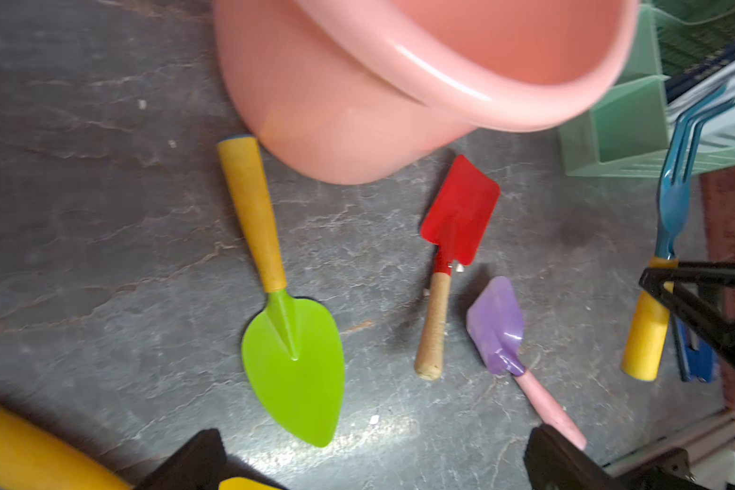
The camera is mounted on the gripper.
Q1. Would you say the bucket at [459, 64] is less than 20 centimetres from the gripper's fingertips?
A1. Yes.

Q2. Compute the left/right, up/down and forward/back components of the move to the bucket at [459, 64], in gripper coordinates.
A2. Right: 2.6 centimetres; up: 9.5 centimetres; forward: 5.1 centimetres.

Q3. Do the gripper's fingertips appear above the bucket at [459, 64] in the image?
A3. No.

